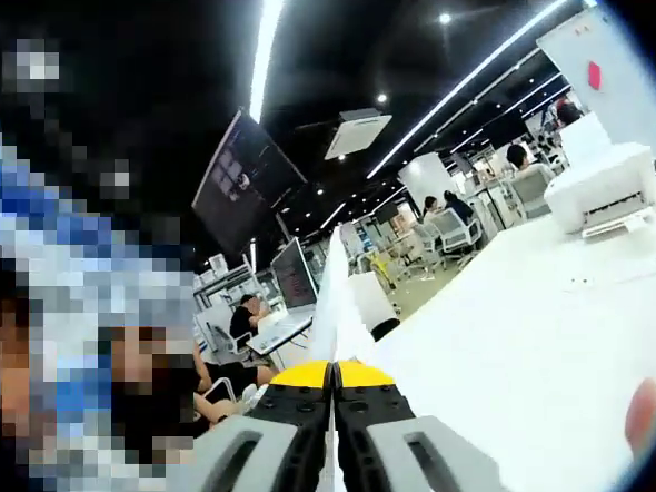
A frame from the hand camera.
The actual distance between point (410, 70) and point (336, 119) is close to 1.37 meters.
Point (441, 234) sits 3.00 meters from the camera.
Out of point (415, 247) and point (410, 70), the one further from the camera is point (415, 247).
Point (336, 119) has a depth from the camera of 2.97 meters.
